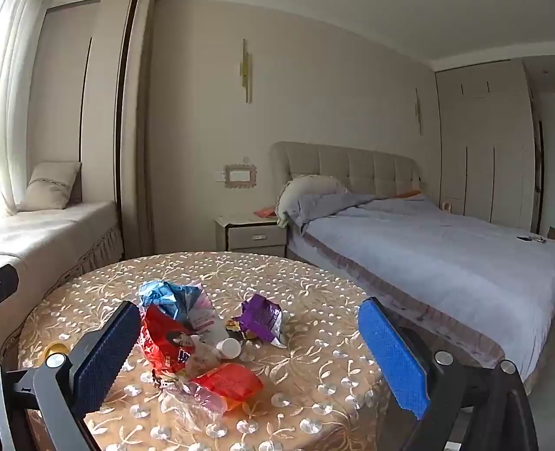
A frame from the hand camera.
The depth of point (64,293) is 19 inches.
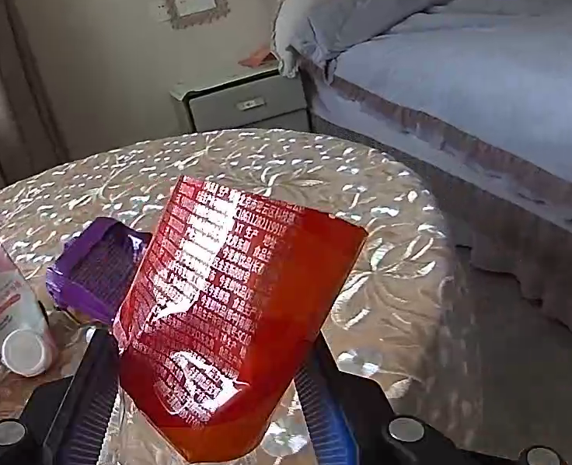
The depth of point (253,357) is 4 inches.
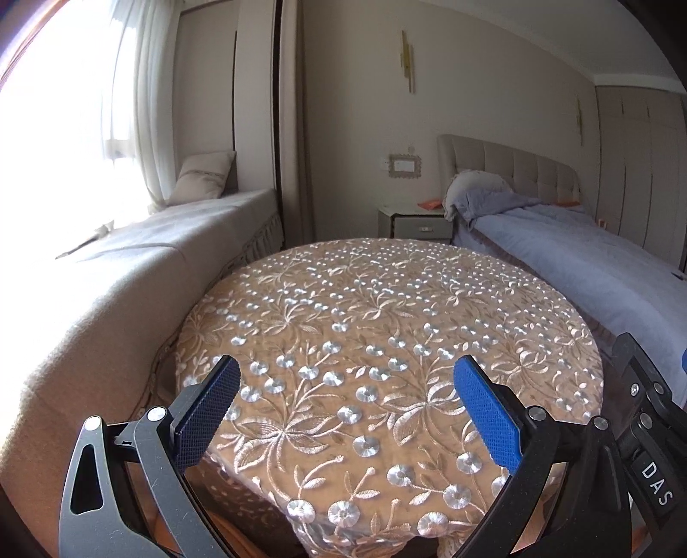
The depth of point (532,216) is 55 inches.
